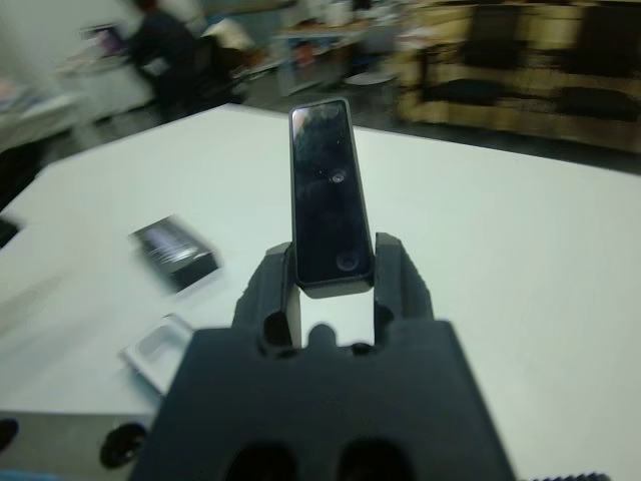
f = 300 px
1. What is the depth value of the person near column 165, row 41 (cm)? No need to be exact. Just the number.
185
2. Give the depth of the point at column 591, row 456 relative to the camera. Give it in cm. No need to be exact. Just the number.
18
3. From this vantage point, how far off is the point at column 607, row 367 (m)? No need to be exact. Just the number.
0.22
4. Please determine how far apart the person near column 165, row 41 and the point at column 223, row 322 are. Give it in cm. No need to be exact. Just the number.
231
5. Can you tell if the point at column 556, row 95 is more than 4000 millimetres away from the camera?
No
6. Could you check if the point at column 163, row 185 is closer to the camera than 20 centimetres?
No
